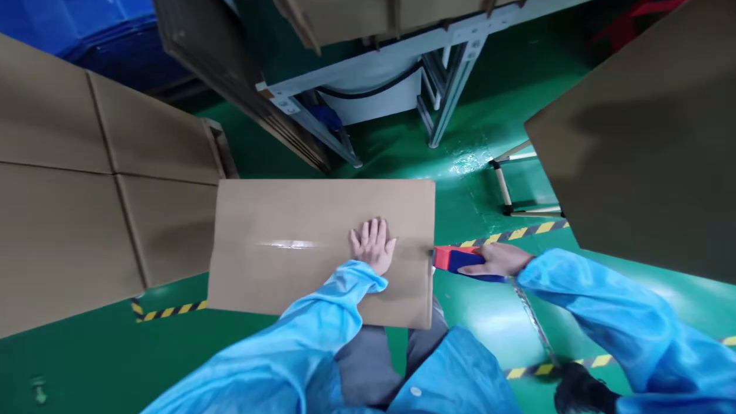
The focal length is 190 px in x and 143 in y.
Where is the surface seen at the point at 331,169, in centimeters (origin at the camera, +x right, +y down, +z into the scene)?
(-23.8, -32.9, 129.4)

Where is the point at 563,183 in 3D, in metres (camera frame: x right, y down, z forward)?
(0.561, -0.089, 0.485)

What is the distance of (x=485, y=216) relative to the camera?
992 millimetres

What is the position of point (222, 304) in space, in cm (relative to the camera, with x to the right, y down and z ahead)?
(-43.2, 39.0, 61.7)

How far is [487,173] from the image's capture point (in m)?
0.976

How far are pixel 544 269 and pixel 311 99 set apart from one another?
91.0cm

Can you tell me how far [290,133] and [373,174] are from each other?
23.98 inches

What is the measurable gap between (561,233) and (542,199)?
25.9cm

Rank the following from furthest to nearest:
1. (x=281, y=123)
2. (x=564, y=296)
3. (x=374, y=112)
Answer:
1. (x=374, y=112)
2. (x=281, y=123)
3. (x=564, y=296)

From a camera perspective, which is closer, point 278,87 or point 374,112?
point 278,87

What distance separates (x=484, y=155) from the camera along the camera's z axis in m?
1.004

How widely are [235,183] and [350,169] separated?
0.682 metres

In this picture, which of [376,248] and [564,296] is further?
[376,248]

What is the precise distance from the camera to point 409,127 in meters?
1.028

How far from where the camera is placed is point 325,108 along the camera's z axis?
779 mm

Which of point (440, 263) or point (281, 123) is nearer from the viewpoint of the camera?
point (440, 263)

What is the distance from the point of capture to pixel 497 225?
1.000 m

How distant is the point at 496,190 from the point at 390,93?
84.1 cm

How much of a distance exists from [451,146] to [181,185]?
6.172ft

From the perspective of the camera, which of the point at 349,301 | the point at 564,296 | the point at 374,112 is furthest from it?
the point at 374,112

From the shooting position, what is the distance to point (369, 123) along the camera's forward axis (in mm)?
1055

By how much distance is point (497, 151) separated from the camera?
0.981 m

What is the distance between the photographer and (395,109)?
3.069 ft
